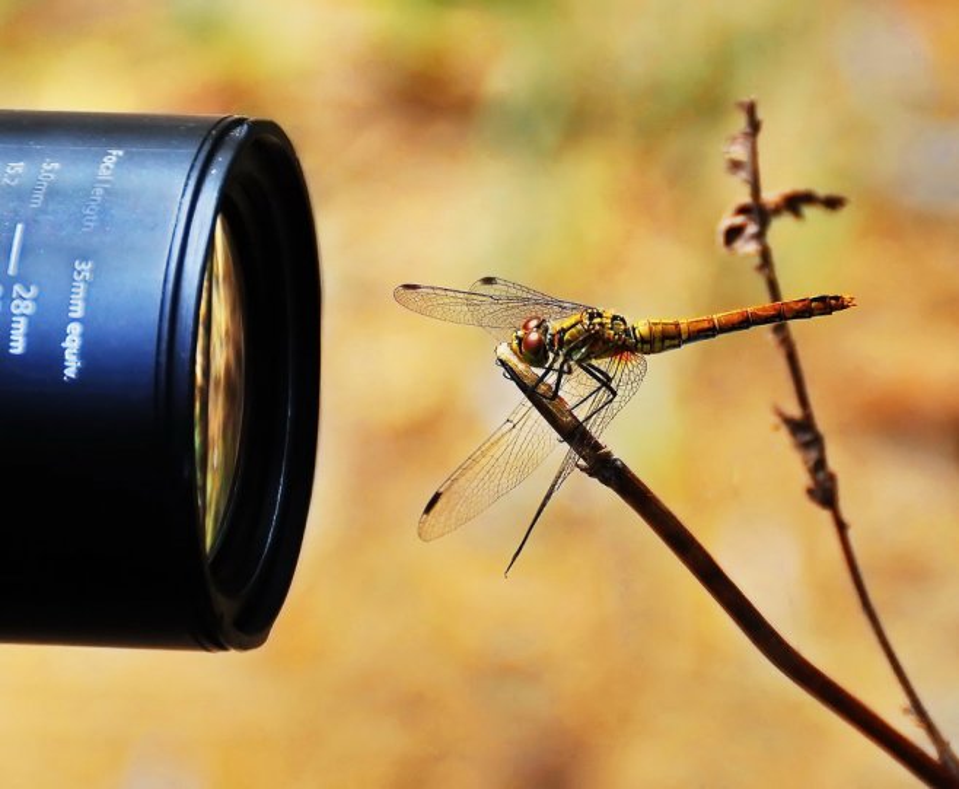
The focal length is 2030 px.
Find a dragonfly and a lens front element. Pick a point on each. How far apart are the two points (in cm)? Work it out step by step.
Dragonfly: at (569, 374), depth ≈ 22.5 cm
Lens front element: at (217, 384), depth ≈ 22.9 cm
Offset in the image plane ≈ 4.0 cm
Depth offset = 22.9 − 22.5 = 0.4 cm
Straight-line distance = √(offset in the image plane² + depth offset²) = √(4.0² + 0.4²) = 4.0 cm
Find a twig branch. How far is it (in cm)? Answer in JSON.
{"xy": [720, 581], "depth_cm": 19.9}
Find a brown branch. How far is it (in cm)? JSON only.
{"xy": [809, 428], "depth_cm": 20.5}
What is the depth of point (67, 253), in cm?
19.7
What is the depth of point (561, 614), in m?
0.284
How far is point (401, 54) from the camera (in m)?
0.305
